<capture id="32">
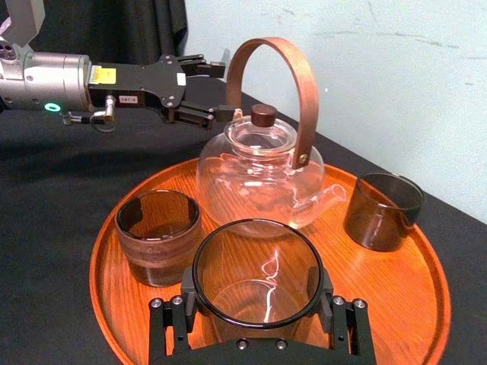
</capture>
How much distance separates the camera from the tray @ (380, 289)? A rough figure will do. The camera is 11 in from the tray @ (380, 289).
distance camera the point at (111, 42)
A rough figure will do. It's roughly 37 in from the lens.
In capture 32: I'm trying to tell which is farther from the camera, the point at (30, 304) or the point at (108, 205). The point at (108, 205) is farther.
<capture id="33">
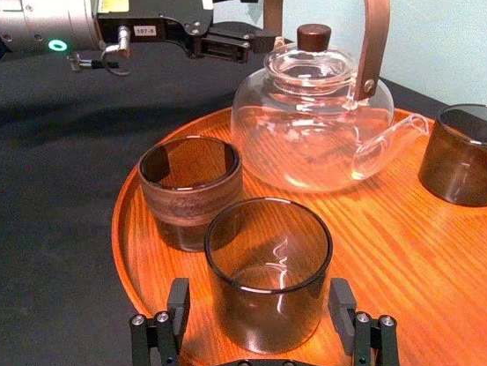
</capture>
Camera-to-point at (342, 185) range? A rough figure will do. 11 in or so.
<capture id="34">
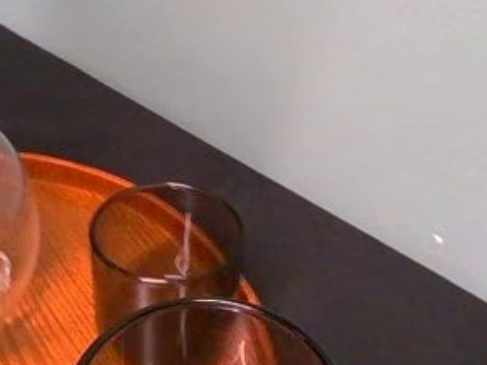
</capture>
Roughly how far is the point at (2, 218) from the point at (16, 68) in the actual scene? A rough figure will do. My estimate is 12 in.
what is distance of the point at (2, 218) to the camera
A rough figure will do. 11 in from the camera.
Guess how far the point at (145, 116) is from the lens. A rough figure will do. It's about 20 in away.
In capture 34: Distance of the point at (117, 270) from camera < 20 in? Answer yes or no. yes
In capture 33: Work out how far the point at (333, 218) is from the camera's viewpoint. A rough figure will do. Depth: 11 in.
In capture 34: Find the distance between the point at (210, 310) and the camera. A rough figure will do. Roughly 7 in.
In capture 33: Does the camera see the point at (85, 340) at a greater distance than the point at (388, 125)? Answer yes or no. no
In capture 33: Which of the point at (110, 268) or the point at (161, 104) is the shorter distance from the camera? That would be the point at (110, 268).
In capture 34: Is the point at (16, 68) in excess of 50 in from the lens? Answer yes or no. no
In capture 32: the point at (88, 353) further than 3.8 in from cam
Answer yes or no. yes
